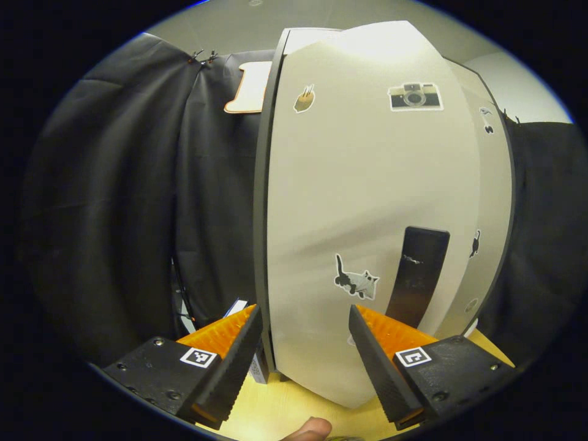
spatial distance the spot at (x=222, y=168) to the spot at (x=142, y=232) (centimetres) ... 37.8
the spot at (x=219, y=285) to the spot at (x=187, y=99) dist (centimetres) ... 90.1
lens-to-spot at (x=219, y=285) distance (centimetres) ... 72.4
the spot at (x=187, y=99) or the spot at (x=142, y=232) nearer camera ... spot at (x=142, y=232)
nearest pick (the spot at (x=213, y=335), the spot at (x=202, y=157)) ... spot at (x=213, y=335)
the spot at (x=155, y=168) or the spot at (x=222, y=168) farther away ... spot at (x=222, y=168)
